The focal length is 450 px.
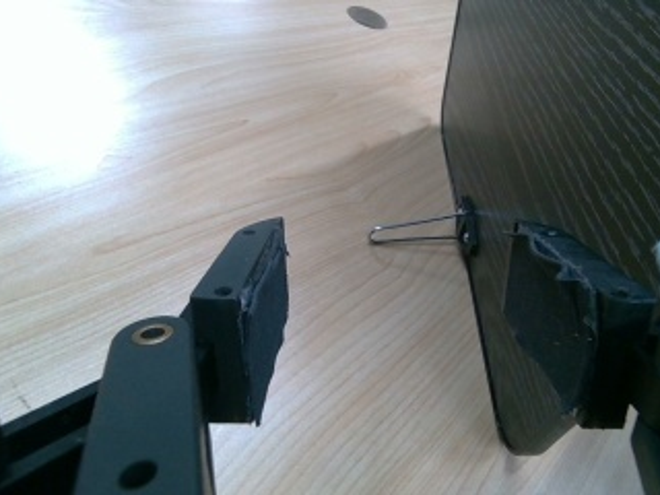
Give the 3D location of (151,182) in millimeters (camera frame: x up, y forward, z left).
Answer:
(40, 281, 109)

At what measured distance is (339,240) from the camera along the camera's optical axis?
29.4 centimetres

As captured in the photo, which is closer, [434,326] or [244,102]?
[434,326]

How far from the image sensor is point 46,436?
6.6cm

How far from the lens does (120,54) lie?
1.141ft

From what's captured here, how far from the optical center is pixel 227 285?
0.078 meters

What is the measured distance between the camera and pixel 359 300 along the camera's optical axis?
270mm

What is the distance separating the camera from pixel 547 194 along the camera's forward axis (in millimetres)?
192

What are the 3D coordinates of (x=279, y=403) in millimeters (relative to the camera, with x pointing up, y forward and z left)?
(-76, 220, 24)

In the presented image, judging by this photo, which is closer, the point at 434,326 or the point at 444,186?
the point at 434,326

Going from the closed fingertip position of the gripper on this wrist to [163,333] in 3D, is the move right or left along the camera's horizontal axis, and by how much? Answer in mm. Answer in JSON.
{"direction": "left", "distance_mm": 42}

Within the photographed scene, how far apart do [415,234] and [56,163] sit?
23.0cm

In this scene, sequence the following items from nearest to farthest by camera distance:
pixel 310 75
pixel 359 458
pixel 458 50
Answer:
pixel 359 458
pixel 458 50
pixel 310 75

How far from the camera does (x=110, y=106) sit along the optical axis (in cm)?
31.1

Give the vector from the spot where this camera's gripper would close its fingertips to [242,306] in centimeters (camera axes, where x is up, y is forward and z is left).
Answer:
(-0.8, -3.5, 3.0)

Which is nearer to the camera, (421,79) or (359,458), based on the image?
(359,458)

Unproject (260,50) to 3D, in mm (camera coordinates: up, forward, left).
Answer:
(179, 408, 62)

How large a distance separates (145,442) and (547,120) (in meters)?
0.200

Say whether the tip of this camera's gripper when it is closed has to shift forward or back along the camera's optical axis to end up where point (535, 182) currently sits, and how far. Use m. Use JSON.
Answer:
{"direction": "forward", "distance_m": 0.094}

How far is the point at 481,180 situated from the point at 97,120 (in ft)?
0.831

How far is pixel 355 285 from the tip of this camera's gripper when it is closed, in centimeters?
16.6

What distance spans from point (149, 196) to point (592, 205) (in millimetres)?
235

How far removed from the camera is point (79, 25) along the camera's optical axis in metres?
0.356

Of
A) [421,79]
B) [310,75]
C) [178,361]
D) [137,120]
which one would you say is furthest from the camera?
[421,79]

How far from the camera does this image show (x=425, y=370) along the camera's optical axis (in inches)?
9.93

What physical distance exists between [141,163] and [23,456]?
251 mm
